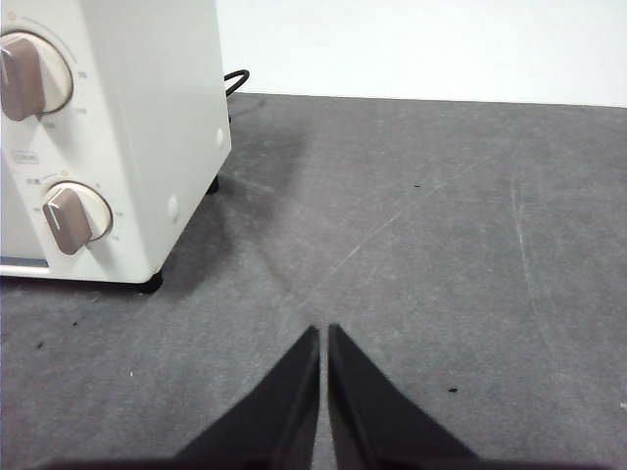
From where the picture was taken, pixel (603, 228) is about 15.1 in away.
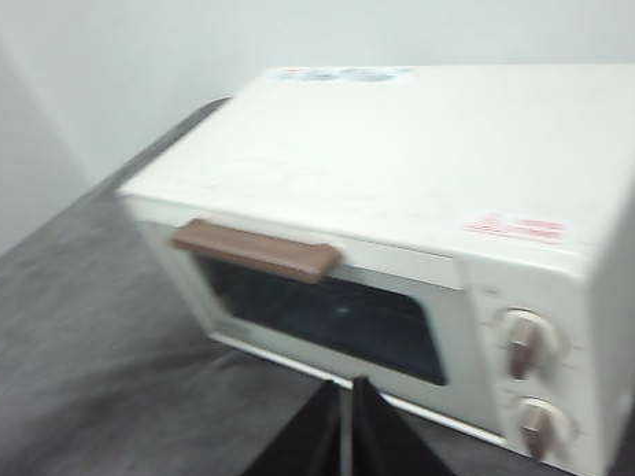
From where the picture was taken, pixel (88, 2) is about 45.9 in away.
